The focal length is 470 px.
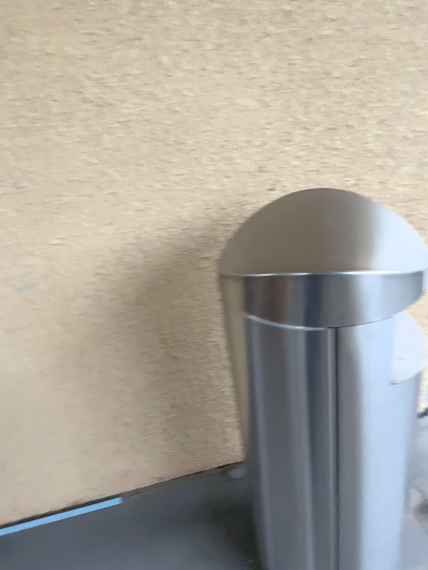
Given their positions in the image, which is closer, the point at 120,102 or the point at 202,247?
the point at 120,102

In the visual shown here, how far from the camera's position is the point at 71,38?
1.02 m

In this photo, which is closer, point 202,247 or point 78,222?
point 78,222

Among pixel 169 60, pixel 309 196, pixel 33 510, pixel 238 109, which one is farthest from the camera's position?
pixel 33 510

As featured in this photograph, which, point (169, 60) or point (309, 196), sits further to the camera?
point (169, 60)

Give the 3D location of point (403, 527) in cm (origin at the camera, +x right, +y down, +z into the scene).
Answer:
(52, 69, 130)

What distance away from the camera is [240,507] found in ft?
5.11

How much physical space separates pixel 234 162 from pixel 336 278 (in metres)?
0.59

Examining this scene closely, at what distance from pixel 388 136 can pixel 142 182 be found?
2.17ft

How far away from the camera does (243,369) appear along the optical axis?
4.16 ft

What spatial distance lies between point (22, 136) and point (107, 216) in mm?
269

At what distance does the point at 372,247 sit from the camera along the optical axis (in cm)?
80

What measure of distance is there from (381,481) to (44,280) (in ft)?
3.09

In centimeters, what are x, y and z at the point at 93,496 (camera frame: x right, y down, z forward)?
(-42, 76, 166)

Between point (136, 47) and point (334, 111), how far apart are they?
512 millimetres

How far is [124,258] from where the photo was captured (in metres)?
1.28

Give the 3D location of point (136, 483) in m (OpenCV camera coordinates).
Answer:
(-0.27, 0.72, 1.67)

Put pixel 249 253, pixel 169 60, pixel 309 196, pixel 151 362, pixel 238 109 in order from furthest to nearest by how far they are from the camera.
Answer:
pixel 151 362 → pixel 238 109 → pixel 169 60 → pixel 309 196 → pixel 249 253

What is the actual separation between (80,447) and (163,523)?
36 centimetres

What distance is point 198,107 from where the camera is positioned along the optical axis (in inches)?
44.8

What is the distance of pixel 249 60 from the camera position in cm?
111

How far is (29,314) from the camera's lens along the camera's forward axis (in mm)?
1300

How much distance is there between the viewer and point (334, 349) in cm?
79
